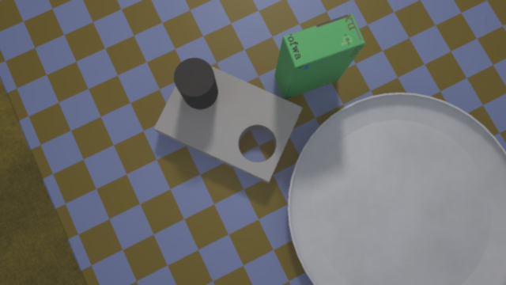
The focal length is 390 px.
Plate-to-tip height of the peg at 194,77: 4.6 centimetres
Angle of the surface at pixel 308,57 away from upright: 89 deg
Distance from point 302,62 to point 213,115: 11.1 centimetres
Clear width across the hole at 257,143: 3.7 centimetres
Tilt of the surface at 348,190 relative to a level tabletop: 0 deg
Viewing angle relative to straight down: 9 deg
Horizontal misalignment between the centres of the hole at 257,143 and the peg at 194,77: 7.6 centimetres
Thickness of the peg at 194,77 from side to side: 3.5 centimetres
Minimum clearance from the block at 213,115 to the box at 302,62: 0.5 centimetres
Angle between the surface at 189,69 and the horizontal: 0 deg
